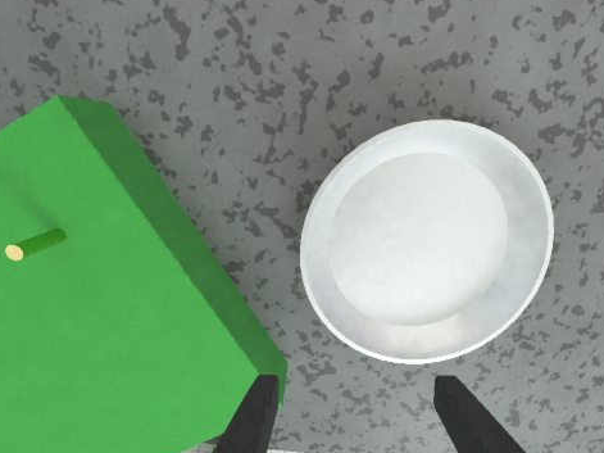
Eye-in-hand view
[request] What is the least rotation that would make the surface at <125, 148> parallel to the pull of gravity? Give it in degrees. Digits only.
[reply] 0
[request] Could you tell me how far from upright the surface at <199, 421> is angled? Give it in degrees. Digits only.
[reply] 90
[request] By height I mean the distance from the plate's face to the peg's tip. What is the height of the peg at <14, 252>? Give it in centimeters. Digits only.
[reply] 2.1
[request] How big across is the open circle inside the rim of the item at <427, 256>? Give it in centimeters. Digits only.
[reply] 11.1
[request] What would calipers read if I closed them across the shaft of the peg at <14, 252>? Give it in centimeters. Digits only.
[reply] 0.5
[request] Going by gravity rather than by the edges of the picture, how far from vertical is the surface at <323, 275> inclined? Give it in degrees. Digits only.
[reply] 43
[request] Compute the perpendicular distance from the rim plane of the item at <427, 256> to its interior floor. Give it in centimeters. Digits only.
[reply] 1.5
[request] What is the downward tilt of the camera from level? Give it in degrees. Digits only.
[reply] 76
